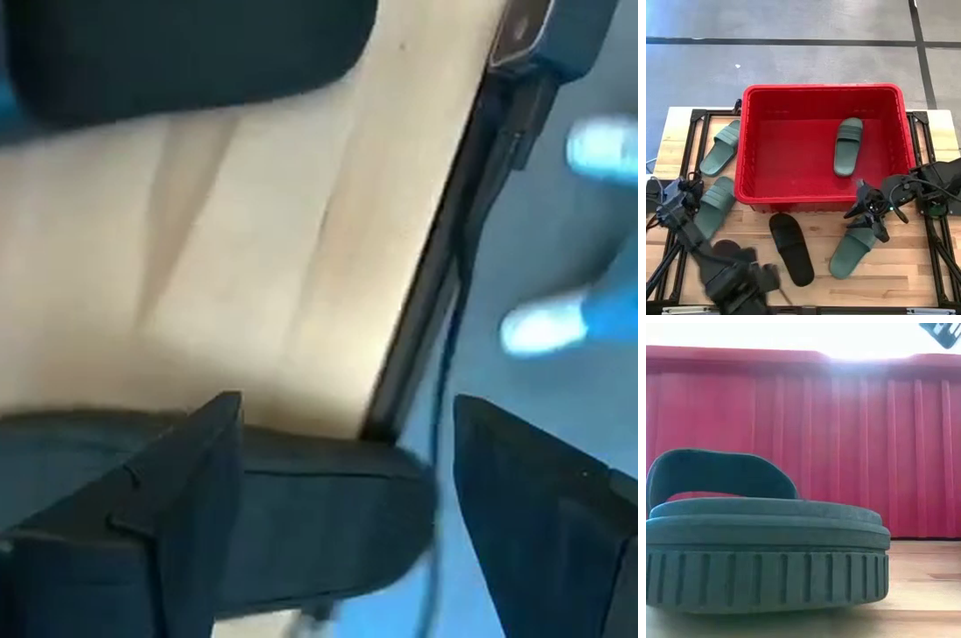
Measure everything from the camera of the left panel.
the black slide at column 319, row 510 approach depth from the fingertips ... 11.8 centimeters
